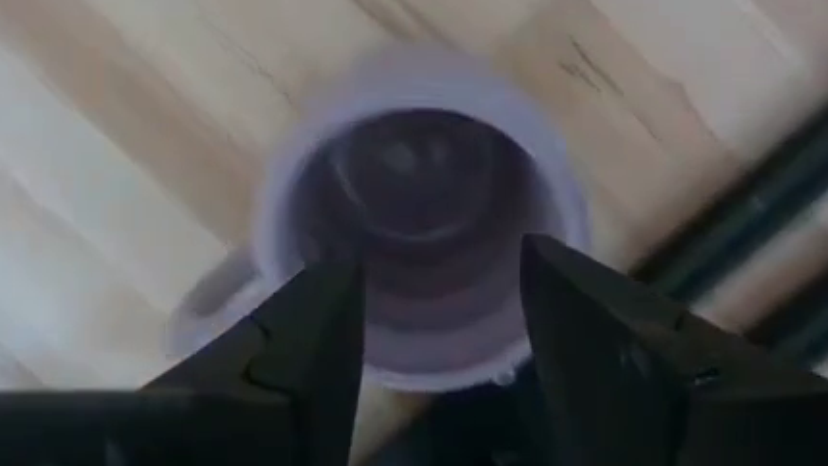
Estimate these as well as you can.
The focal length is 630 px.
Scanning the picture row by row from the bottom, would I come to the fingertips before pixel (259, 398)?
Nope

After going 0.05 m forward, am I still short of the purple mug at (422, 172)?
Yep

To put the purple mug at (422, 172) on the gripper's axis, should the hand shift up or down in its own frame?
Down

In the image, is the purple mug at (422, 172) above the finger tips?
Yep

